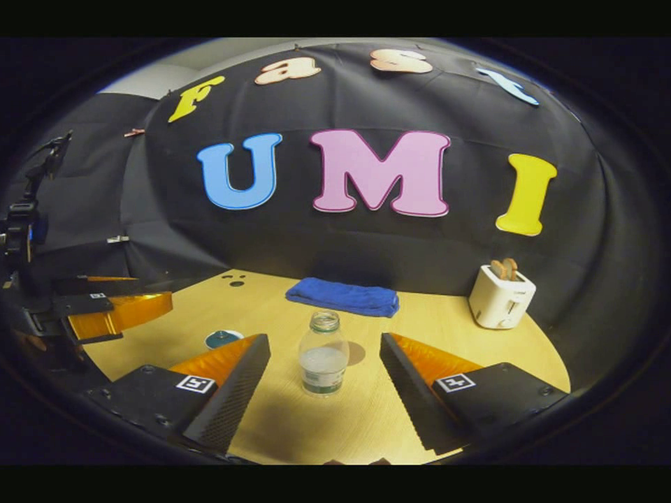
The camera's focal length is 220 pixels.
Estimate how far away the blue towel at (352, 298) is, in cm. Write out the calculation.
Physical span ≈ 30.0 cm
Edges: (290, 289), (398, 305)
Span in pixels = √((398 − 290)² + (305 − 289)²) = 109 px
Distance = focal length × physical span ÷ span in pixels = 220 × 30.0 ÷ 109 = 60.6 cm
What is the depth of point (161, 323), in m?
0.430
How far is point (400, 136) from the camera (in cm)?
45.3
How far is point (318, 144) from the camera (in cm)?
52.0
